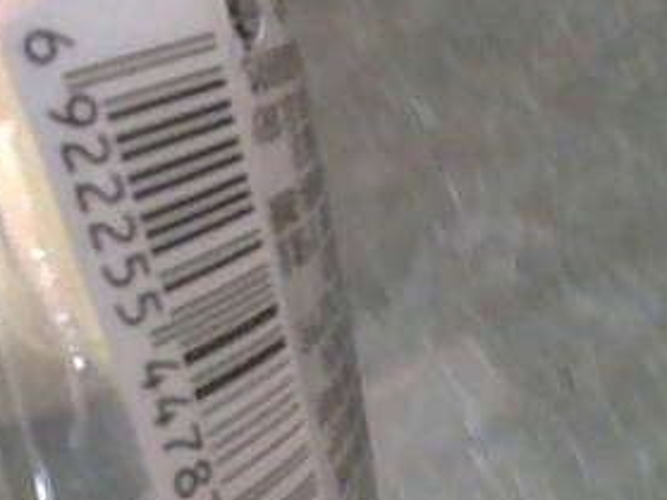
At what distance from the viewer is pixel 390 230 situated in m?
0.404

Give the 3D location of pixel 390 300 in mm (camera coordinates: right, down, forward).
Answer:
(22, 21, 390)

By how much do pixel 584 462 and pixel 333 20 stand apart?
0.227 meters

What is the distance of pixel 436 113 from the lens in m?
0.427

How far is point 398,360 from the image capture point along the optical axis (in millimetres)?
379

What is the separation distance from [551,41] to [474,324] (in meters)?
0.139

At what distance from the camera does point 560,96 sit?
42.8cm

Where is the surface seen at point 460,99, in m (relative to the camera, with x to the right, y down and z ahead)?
(0.054, -0.065, 0.430)

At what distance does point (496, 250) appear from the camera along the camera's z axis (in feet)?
1.307

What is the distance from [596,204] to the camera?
1.331ft

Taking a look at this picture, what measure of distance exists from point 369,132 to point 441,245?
2.46 inches

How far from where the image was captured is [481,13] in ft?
1.472

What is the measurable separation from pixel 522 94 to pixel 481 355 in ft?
0.401

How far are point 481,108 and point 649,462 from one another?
163 millimetres

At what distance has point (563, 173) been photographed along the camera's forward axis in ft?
1.352

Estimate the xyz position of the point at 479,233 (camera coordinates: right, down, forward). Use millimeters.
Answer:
(59, -6, 402)

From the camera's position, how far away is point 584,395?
371 mm
